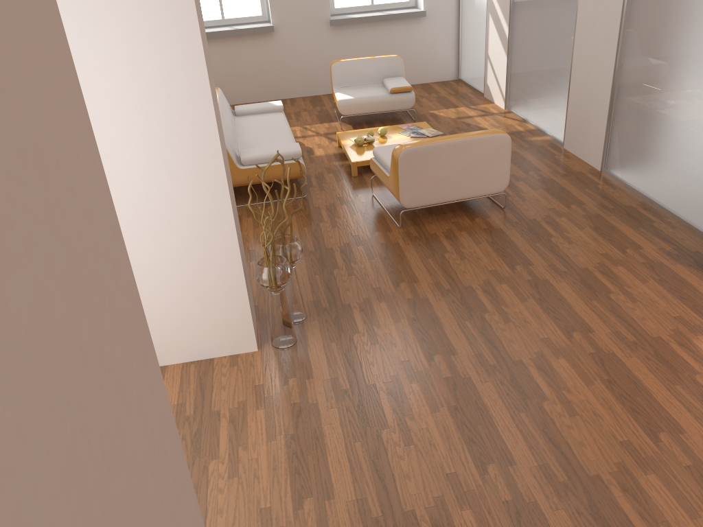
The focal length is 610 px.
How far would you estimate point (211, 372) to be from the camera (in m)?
3.35

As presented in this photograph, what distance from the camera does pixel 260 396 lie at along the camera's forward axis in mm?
3143

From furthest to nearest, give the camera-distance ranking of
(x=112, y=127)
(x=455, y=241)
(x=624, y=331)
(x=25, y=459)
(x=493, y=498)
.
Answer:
(x=455, y=241) > (x=624, y=331) > (x=112, y=127) > (x=493, y=498) > (x=25, y=459)

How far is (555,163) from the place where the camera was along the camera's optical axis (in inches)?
226

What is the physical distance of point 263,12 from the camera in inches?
333

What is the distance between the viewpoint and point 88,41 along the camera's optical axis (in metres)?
2.60

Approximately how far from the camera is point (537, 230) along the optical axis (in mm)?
4567

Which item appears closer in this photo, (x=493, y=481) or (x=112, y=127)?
(x=493, y=481)

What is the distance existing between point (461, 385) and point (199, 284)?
4.80 ft

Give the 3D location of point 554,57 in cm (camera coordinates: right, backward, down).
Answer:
(202, -607, -205)

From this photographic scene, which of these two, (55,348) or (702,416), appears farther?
(702,416)

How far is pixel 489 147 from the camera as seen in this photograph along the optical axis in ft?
15.1

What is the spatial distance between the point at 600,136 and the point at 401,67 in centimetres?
295

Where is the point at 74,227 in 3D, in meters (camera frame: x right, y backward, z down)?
(-0.29, -0.64, -0.04)

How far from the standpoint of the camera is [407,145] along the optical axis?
14.7 ft

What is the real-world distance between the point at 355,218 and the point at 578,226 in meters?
1.72

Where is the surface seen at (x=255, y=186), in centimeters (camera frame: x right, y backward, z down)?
(-91, -576, -72)

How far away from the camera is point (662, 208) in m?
4.71

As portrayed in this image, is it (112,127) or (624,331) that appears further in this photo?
(624,331)

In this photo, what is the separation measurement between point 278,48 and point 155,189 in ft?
19.8

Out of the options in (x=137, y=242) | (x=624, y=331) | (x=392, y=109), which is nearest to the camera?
(x=137, y=242)

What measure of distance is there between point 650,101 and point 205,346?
377cm

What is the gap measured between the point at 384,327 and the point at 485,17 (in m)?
5.55
